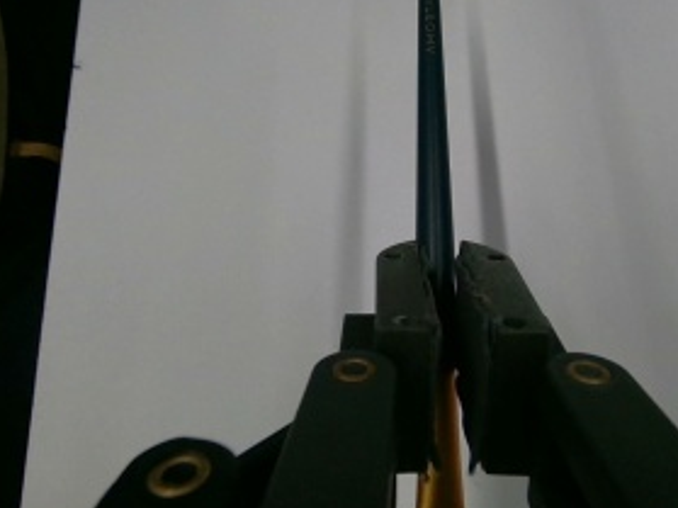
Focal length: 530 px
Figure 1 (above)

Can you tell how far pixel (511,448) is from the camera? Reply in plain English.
It's about 0.074 m away.
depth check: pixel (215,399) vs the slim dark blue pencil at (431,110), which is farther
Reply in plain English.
My answer is pixel (215,399).
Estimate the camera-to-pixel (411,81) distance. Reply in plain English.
That's 0.190 m.
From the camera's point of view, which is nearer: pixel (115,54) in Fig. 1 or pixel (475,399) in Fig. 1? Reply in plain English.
Pixel (475,399) in Fig. 1 is closer to the camera.
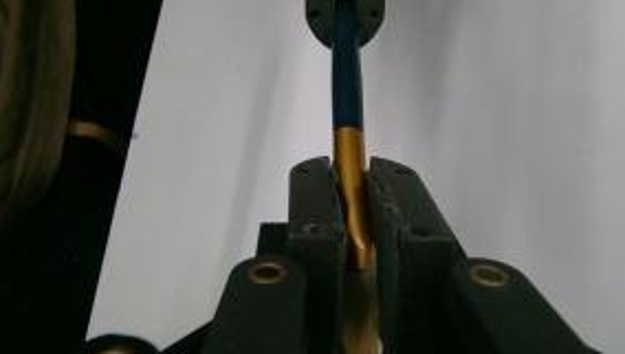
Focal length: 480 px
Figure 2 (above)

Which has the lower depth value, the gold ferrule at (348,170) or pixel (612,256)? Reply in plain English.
The gold ferrule at (348,170), I think.
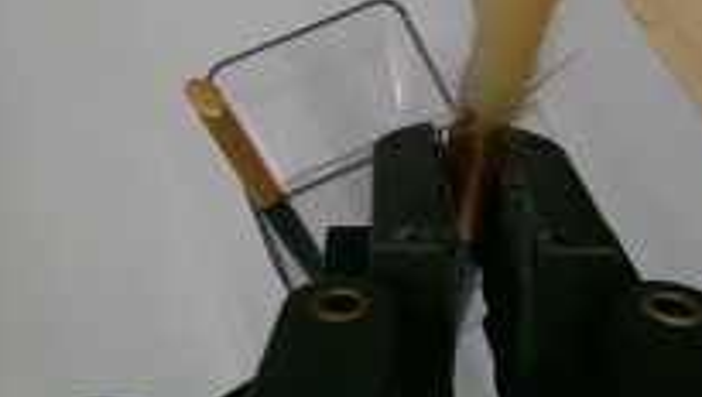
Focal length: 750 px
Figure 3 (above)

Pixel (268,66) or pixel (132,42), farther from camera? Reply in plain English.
The farther one is pixel (132,42).
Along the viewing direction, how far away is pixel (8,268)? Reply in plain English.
Approximately 0.309 m.
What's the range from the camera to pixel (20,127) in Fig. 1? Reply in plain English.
Roughly 0.321 m from the viewpoint.
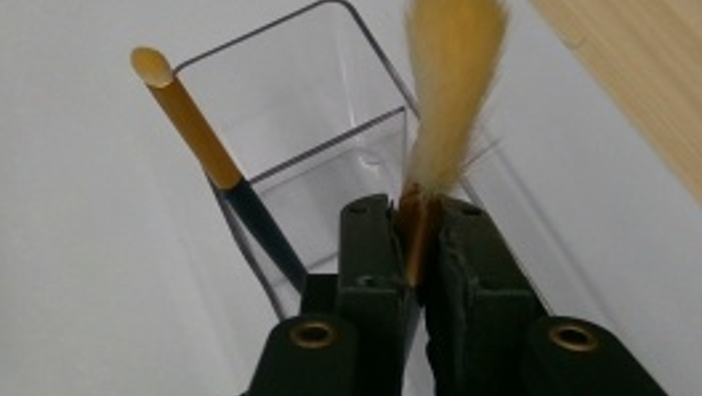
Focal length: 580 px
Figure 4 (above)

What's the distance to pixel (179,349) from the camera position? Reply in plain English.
About 0.245 m.
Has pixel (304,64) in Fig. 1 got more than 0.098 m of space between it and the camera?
yep
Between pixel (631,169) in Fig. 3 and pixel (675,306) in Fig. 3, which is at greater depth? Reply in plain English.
Pixel (631,169) in Fig. 3, it's more distant.
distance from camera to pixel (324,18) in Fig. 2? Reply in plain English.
Close to 0.139 m.
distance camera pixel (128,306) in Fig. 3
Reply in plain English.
Estimated at 0.300 m.
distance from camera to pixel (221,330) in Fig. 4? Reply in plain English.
Estimated at 0.247 m.
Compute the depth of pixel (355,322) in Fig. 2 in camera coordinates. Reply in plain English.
Its depth is about 0.086 m.
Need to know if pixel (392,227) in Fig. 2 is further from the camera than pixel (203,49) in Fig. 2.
nope
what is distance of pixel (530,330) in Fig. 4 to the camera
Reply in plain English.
0.071 m from the camera.
